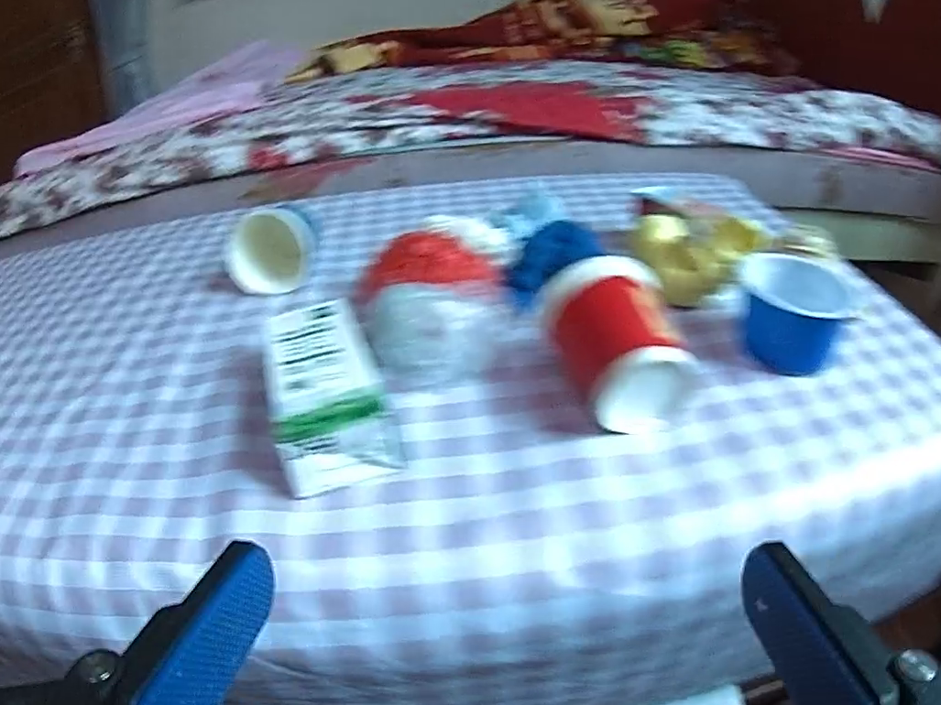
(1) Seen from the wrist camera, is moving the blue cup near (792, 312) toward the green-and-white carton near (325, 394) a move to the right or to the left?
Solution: left
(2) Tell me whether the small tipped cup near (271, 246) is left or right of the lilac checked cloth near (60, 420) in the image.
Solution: right
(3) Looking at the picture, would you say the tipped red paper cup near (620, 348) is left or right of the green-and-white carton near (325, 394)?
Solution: right
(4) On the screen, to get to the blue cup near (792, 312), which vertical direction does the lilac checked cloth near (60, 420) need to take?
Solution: up
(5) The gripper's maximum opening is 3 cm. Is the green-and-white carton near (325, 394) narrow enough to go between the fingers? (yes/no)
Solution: no
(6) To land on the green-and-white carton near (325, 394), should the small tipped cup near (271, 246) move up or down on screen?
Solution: down
